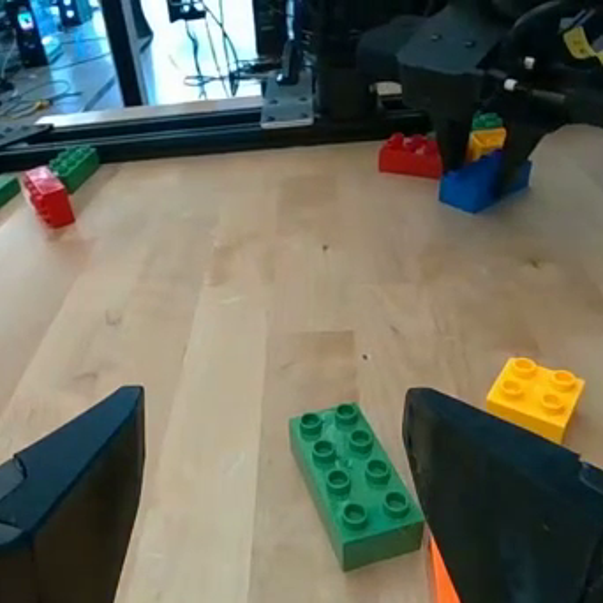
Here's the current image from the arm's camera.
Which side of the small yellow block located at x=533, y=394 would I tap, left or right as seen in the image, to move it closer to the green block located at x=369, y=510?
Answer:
right
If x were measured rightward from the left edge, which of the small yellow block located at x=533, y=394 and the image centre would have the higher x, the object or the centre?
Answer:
the object
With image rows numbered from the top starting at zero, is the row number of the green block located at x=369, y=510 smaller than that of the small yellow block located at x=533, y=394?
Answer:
no
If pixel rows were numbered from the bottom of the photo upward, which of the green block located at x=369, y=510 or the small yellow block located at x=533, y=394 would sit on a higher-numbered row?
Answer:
the small yellow block
